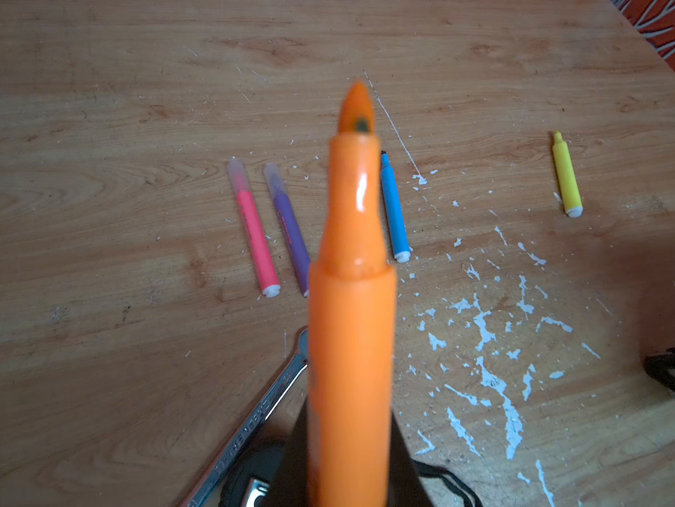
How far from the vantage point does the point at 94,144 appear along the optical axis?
28.0 centimetres

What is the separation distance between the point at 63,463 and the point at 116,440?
3.0 cm

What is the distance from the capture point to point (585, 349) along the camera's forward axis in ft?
0.883

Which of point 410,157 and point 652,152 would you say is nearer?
point 410,157

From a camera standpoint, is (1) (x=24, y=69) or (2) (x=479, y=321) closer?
(2) (x=479, y=321)

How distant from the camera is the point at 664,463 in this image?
0.241 m

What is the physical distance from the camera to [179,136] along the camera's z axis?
0.971 ft

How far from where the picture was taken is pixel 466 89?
38.6 centimetres

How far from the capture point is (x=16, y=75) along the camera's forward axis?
0.975ft

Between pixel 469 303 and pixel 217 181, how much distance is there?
27.0 centimetres

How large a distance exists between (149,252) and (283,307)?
0.411ft

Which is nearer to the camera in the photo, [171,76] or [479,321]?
[479,321]

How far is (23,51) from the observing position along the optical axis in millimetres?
310

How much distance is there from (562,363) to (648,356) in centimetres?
9.1

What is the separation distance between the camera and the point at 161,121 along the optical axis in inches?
11.82

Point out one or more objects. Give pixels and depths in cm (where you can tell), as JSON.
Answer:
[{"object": "silver wrench", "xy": [261, 412]}, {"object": "orange pen", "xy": [350, 307]}, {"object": "uncapped blue pen", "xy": [392, 206], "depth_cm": 28.5}, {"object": "pink pen", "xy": [255, 237], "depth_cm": 25.3}, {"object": "purple pen", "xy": [291, 237], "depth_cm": 25.9}]

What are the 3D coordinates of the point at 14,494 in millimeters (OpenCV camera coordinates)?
(-201, 139, 184)

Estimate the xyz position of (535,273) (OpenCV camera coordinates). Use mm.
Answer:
(205, 19, 293)
